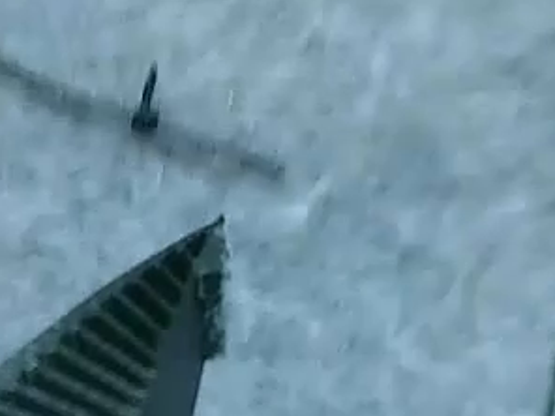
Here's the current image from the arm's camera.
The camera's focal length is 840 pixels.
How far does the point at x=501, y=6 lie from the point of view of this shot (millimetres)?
163 mm
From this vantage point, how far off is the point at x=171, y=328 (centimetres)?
11.2 cm
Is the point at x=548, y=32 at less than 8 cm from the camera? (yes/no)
No
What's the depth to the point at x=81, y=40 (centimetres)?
19.4 cm
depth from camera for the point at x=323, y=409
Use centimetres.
17.1 cm
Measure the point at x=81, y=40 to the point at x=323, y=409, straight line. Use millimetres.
98 mm
